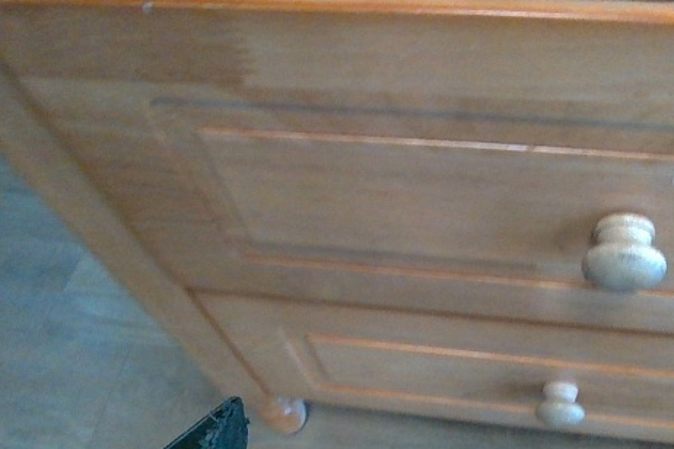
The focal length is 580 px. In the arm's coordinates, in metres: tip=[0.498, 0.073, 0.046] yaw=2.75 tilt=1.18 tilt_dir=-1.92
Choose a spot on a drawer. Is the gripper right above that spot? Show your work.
Drawer: pixel (652, 388)
Where the gripper would land: below the image
Error right in the image ≈ 0.093 m
Error up in the image ≈ 0.096 m
Image right, in the arm's axes = (cos(yaw), sin(yaw)) = (cos(2.75), sin(2.75)) = (-0.924, 0.382)
Image up, in the arm's axes = (-sin(yaw), cos(yaw)) = (-0.382, -0.924)
Move = error right × image right + error up × image up = 0.093 × (-0.924, 0.382) + 0.096 × (-0.382, -0.924) = (-0.123, -0.053) m
Target = tip + move = (0.498, 0.073) + (-0.123, -0.053) = (0.375, 0.020) m
Distance to move = √((-0.123)² + (-0.053)²) = 0.134 m
Lined up (within 0.02 m)? 0.134 ≥ 0.02, so no
